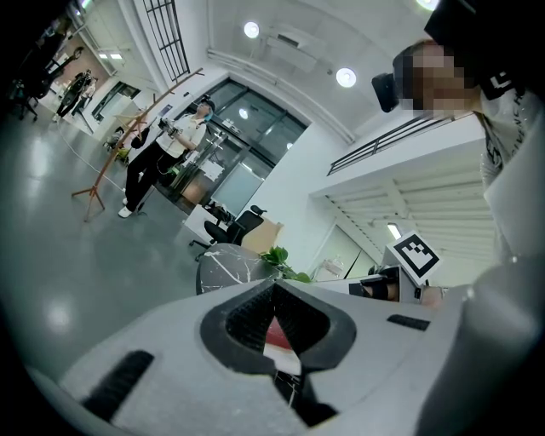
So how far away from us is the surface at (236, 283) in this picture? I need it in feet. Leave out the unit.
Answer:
0.8
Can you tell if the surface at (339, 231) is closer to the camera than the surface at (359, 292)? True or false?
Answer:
False
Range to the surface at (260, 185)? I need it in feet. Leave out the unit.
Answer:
10.8
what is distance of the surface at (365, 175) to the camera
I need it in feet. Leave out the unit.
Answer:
5.6
